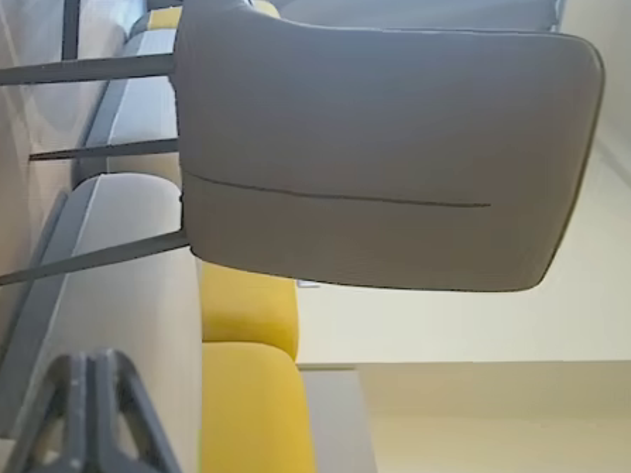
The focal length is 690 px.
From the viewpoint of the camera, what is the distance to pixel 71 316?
49.72 inches

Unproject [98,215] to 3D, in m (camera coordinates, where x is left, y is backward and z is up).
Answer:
(0.513, -1.606, 0.057)

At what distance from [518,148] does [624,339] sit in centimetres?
212.9

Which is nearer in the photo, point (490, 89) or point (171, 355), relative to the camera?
point (490, 89)

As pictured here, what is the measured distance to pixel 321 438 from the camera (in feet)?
7.735

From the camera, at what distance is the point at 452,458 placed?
111.50 inches

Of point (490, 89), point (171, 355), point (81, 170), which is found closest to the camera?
point (490, 89)

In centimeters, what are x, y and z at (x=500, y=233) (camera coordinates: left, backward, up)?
(-24.5, -107.1, 0.2)

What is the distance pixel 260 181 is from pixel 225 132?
0.091 meters

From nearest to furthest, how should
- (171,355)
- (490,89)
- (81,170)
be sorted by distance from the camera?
(490,89)
(171,355)
(81,170)

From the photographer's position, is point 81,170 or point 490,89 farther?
point 81,170

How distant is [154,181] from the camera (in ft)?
5.897

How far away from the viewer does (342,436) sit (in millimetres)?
2379

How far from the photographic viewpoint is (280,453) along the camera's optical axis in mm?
1834

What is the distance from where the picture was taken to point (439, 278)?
1.147 metres

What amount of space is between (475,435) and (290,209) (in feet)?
6.956

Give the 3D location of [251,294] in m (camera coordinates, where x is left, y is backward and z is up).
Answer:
(0.206, -2.299, -0.188)

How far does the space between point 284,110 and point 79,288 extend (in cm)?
60.0

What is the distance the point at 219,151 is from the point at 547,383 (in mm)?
2159

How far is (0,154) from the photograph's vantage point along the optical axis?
1.312 meters

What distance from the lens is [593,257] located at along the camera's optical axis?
3.304 meters

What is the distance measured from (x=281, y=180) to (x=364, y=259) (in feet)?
0.607
